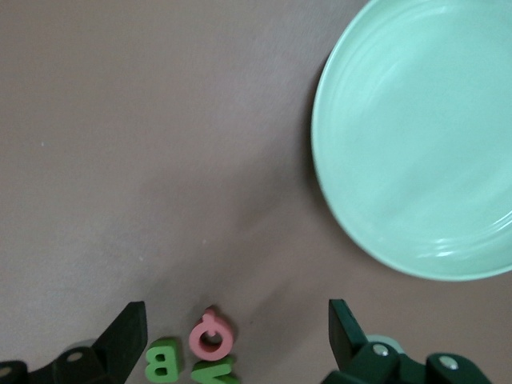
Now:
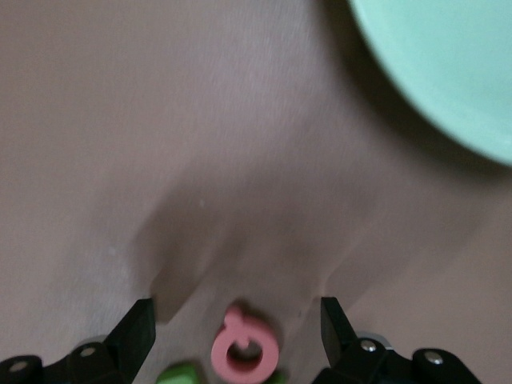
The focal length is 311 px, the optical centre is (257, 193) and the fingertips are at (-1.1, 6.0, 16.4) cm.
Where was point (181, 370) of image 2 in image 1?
[167, 342]
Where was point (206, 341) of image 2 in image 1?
[188, 327]
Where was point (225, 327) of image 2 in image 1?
[202, 321]
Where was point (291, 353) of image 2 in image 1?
[241, 345]
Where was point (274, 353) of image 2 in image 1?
[230, 343]
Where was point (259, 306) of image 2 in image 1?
[226, 312]
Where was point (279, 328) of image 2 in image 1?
[236, 328]
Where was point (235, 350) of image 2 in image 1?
[205, 337]
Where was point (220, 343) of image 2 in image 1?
[196, 331]
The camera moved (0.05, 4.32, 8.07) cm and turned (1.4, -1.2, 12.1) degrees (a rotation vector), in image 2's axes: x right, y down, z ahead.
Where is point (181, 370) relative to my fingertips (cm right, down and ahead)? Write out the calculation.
In image 1: (167, 342)
Lens distortion: small
Corrected for the turn = (167, 342) rotated by (-1.4, 1.2, -12.1) degrees = (207, 366)
Shift in x = 207 - 181 = 26 px
Pixels from centre = 207 - 257 = -50 px
Depth = (focal length * move right - pixels from centre * move ahead) / shift = (311 * 0.05 - (-50) * 8.07) / 26 = (15.55 - (-403.5)) / 26 = 419.05 / 26 = 16.1 cm
Right of the camera ≈ -4.0 cm
Down from the camera ≈ 9.3 cm
From the fingertips = (right, down, depth) - fingertips = (-4.0, 9.3, 16.1) - (-1.1, 6.0, 16.4) = (-2.9, 3.3, -0.3) cm
Would closing now pinch that exact spot? no
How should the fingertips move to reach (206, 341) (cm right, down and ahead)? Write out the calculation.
In image 1: (188, 327)
Lens distortion: small, but the point shifts too little to triangulate reliably
Depth ≈ 15.7 cm
Right of the camera = (x - centre x) * depth / focal length = (206 - 257) * 15.7 / 311 = -2.6 cm
Down from the camera = (y - centre y) * depth / focal length = (341 - 193) * 15.7 / 311 = 7.5 cm
From the fingertips = (right, down, depth) - fingertips = (-2.6, 7.5, 15.7) - (-1.1, 6.0, 16.4) = (-1.5, 1.5, -0.7) cm
Would closing now pinch that exact spot? maybe
